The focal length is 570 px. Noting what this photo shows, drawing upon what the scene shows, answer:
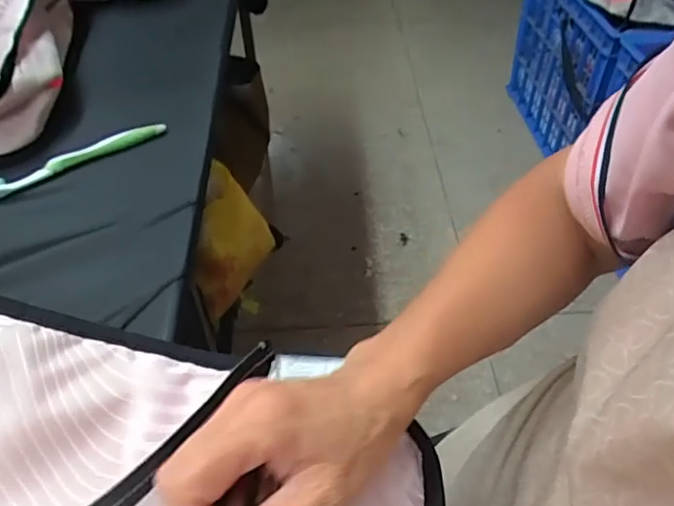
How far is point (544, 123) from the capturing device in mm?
1832

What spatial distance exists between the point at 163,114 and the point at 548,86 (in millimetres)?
1525

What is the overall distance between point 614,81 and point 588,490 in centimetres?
140.4

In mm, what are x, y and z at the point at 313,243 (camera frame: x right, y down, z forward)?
(-63, -26, 1555)

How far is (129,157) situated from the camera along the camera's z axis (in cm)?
59.7

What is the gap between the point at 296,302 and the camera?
4.768ft

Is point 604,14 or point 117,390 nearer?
point 117,390

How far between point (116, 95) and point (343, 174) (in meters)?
1.113

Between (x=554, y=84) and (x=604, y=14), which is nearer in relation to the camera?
(x=604, y=14)

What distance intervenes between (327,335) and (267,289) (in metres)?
0.190

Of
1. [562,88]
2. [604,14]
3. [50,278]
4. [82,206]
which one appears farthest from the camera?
[562,88]

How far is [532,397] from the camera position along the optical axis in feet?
1.410

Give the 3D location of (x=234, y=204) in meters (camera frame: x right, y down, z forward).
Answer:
(-0.142, -0.068, 0.805)

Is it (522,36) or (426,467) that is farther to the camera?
(522,36)

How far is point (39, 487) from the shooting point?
31.8cm

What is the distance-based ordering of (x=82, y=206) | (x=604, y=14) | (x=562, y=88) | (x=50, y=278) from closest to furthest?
(x=50, y=278) → (x=82, y=206) → (x=604, y=14) → (x=562, y=88)

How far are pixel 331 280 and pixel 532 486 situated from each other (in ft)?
3.771

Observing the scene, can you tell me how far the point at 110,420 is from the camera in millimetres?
338

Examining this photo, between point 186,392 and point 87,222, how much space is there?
0.864 ft

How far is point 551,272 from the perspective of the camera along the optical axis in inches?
15.02

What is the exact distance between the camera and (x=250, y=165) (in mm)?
1274

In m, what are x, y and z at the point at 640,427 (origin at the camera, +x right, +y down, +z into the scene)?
(0.105, 0.061, 0.193)

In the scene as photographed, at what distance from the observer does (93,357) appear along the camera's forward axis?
1.163 feet
